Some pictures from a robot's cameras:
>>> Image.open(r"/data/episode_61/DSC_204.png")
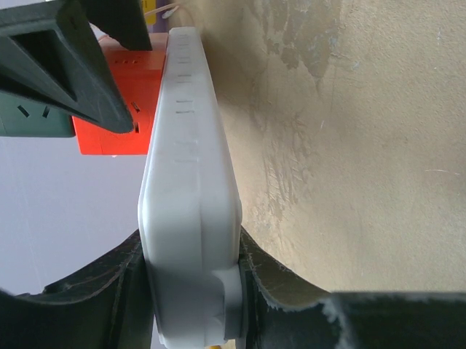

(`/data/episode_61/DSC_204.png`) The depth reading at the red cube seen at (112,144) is twenty centimetres.
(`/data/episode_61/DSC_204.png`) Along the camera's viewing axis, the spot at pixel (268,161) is twenty-eight centimetres out.
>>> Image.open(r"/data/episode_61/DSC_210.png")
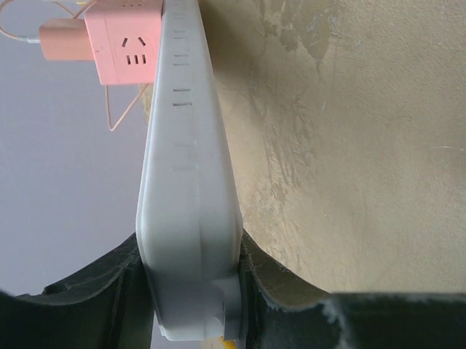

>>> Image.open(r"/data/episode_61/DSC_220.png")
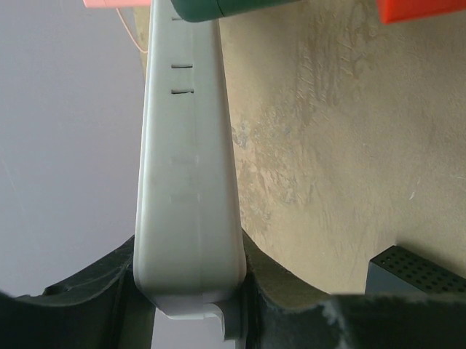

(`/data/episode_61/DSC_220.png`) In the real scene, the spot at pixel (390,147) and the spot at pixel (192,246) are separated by fourteen centimetres, point to point.
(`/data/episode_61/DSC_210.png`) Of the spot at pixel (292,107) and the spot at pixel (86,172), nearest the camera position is the spot at pixel (292,107).
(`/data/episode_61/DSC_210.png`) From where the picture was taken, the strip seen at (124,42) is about twenty-five centimetres away.
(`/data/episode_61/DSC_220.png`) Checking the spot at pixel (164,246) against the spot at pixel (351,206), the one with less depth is the spot at pixel (164,246).
